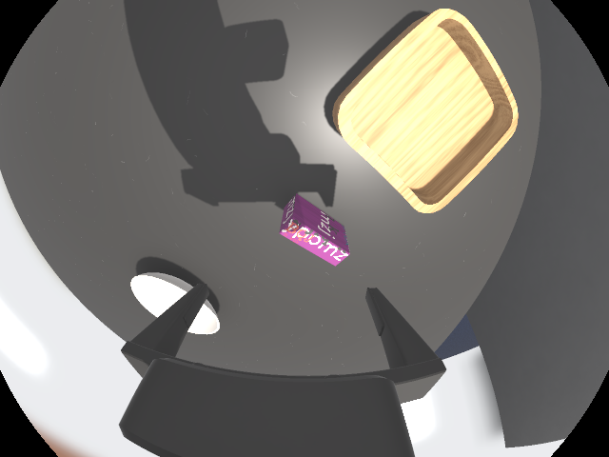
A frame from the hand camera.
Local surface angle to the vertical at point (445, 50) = 90°
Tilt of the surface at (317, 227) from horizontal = 89°
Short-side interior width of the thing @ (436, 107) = 9 centimetres
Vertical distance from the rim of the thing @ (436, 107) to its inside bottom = 2 centimetres
